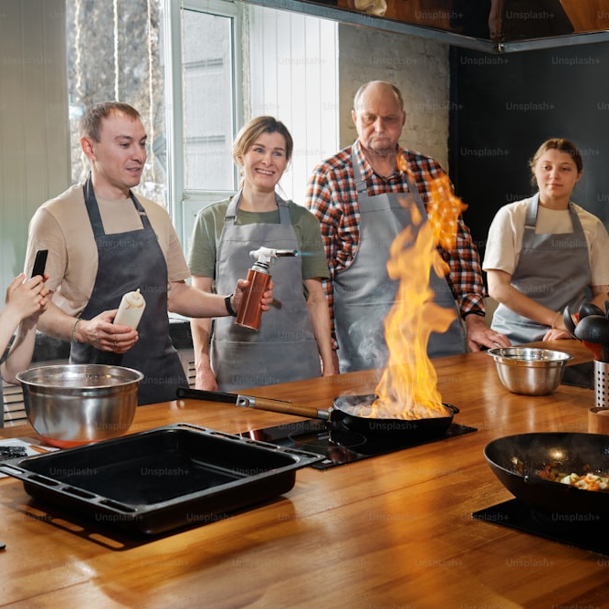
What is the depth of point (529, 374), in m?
2.352
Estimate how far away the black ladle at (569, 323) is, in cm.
239.8
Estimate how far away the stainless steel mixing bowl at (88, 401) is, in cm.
167.9
